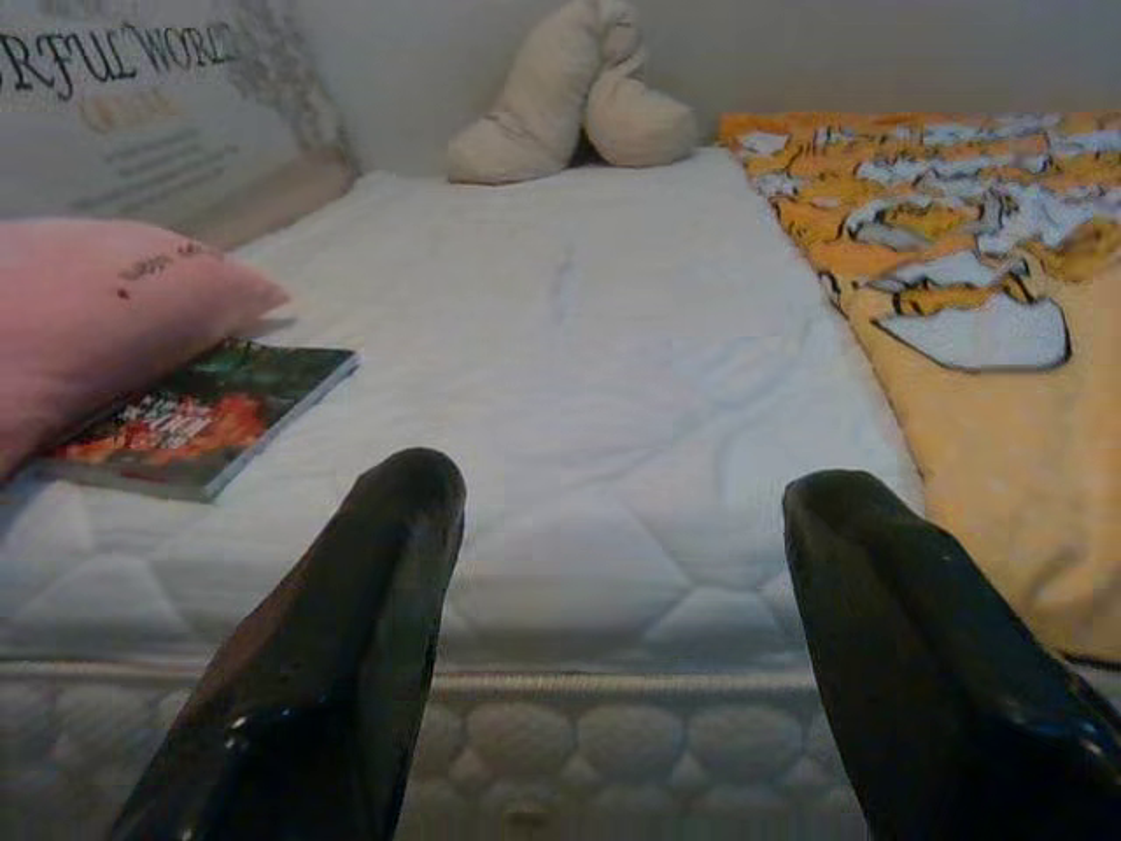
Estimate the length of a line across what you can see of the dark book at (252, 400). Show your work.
True span ≈ 21.2 cm
Edge pixels: (104, 486), (342, 349)
Span in the image = √((342 − 104)² + (486 − 349)²) = 275 px
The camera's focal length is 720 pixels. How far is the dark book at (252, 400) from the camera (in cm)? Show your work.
Distance from the camera = focal length × true span / span in the image = 720 × 21.2 / 275 = 55.5 cm
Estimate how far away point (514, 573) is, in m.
0.415
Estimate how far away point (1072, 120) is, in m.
1.202
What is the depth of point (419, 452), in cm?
10.1
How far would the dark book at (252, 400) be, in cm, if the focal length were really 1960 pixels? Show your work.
Distance from the camera = focal length × true span / span in the image = 1960 × 21.2 / 275 = 151.1 cm
